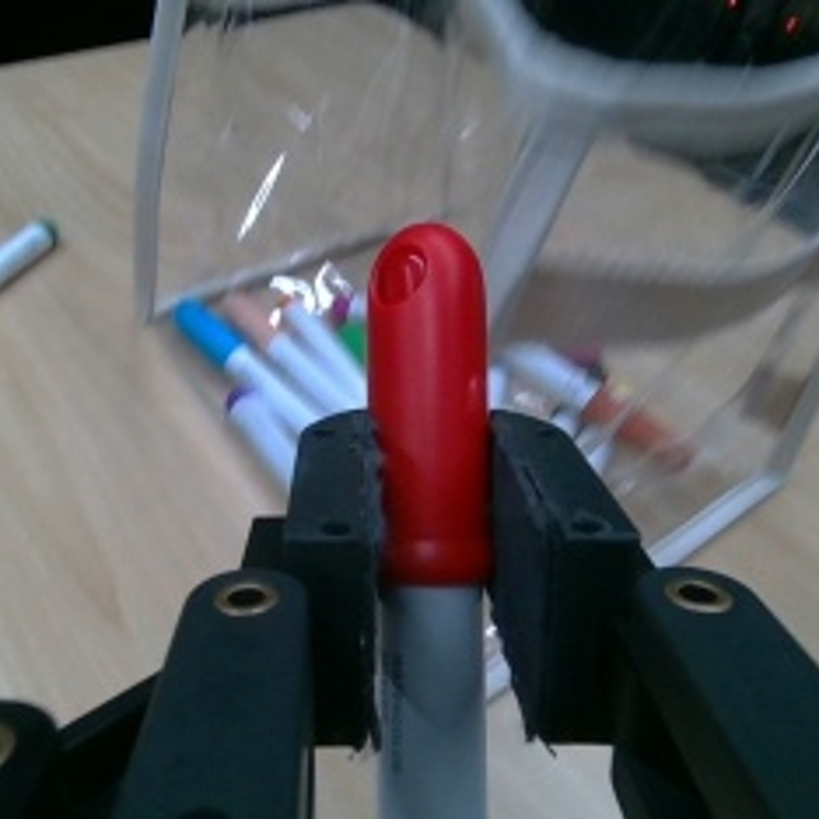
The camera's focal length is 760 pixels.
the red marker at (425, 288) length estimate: 5cm
